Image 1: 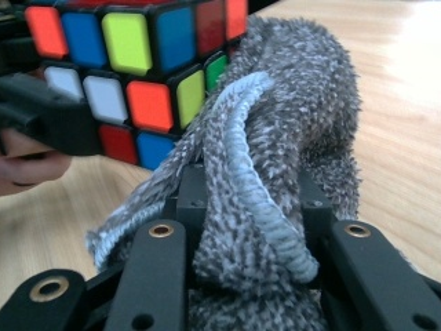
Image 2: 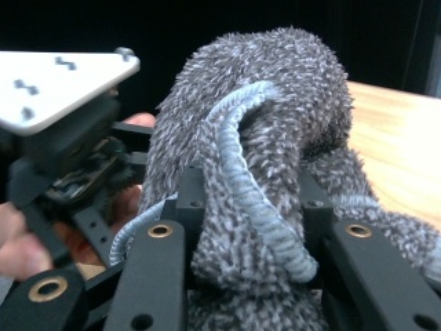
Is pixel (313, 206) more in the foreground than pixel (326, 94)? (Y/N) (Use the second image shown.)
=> Y
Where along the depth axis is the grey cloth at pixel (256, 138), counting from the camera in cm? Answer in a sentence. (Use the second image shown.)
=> Relative to the camera, the grey cloth at pixel (256, 138) sits at a depth of 7.9 centimetres.
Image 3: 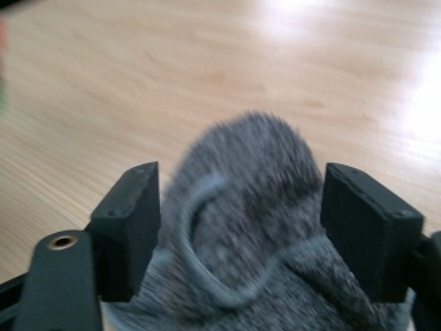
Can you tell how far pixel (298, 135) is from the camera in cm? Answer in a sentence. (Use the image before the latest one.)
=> Pixel (298, 135) is at a depth of 8.2 centimetres.
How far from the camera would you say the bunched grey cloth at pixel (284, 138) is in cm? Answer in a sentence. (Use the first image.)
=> Looking through the camera, the bunched grey cloth at pixel (284, 138) is about 7.9 centimetres away.
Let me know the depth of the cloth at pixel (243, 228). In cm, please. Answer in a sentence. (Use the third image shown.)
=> Judging by eye, the cloth at pixel (243, 228) is 16.1 centimetres from the camera.
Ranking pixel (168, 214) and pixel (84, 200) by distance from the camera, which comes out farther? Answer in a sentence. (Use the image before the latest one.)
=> Of pixel (168, 214) and pixel (84, 200), the one with the larger depth is pixel (84, 200).
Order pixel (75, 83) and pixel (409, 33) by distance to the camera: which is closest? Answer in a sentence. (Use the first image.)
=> Weighing pixel (75, 83) against pixel (409, 33) for camera distance, the nearer is pixel (75, 83).
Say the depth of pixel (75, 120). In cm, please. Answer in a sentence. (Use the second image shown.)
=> The z-distance from the camera to pixel (75, 120) is 12.7 centimetres.
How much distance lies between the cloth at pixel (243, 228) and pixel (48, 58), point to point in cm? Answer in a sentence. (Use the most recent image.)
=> Between the cloth at pixel (243, 228) and pixel (48, 58), the distance is 30.6 centimetres.
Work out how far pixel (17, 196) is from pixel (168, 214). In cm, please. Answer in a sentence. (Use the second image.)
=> The estimated distance from pixel (168, 214) to pixel (17, 196) is 10.4 centimetres.
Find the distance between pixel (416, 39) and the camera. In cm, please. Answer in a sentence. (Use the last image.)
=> The distance from the camera to pixel (416, 39) is 27.9 centimetres.
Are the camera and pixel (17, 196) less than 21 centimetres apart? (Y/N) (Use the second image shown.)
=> Y
